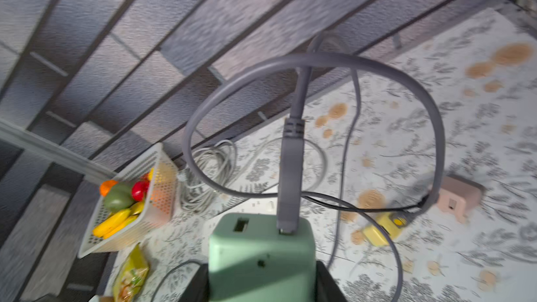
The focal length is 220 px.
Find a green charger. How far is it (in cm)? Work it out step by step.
Pixel: (262, 263)
Edge pixels: (208, 278), (315, 279)
Size in pixels = √((315 - 208)² + (279 - 278)²) = 107 px
Actual size ≈ 3.8 cm
Distance from the camera = focal length × actual size / size in pixels = 220 × 3.8 / 107 = 7.8 cm
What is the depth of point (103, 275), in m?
0.748
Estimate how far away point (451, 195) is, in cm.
28.4
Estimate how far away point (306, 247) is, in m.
0.079
